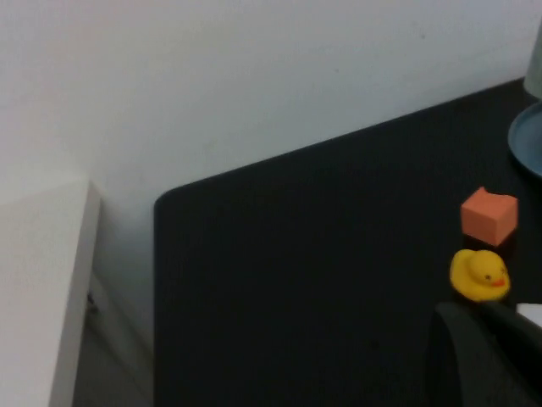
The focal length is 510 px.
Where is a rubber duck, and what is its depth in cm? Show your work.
Position in the image: (479, 275)
Edges: (449, 275), (508, 275)
Apparent span = 508 − 449 = 59 px
True span ≈ 5.3 cm
Distance = focal length × true span / apparent span = 510 × 5.3 / 59 = 45.8 cm
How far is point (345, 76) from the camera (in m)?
0.747
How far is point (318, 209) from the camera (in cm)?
66.5
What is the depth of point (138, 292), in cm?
92.5
